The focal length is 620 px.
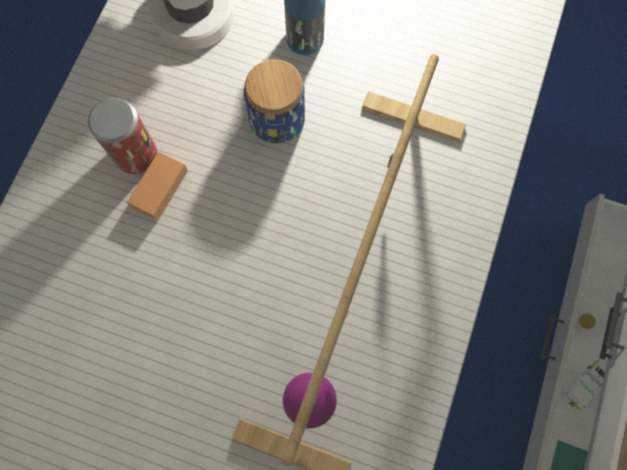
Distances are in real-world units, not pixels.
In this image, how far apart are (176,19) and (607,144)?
1.446 m

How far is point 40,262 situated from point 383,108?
0.559 metres

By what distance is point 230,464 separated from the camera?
0.826 meters

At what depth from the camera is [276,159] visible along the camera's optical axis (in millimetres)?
945

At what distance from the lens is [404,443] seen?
0.835 meters

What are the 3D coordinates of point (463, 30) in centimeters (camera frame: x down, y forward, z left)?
(-33.3, 101.0, -24.4)

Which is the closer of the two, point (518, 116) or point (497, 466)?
point (518, 116)

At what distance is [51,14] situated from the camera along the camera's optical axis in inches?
78.68

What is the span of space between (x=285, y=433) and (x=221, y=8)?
649 mm

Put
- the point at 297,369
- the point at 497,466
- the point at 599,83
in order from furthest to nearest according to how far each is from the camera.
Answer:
1. the point at 599,83
2. the point at 497,466
3. the point at 297,369

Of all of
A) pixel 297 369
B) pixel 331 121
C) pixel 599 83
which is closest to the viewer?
pixel 297 369

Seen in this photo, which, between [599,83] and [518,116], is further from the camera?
[599,83]

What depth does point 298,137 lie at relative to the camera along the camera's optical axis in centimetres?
95.6

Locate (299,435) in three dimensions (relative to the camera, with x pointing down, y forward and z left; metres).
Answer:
(0.215, 0.668, 0.016)

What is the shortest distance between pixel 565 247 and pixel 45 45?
171.2 centimetres

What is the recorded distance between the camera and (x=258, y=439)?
82.3 centimetres

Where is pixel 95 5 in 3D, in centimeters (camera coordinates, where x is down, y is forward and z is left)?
(-74.2, 200.8, 70.6)

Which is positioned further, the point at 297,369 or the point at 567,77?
the point at 567,77

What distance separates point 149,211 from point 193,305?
150mm

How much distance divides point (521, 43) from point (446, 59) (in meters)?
0.127

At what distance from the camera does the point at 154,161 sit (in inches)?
35.88

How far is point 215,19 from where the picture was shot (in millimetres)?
971

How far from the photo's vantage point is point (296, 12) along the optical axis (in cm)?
89.2
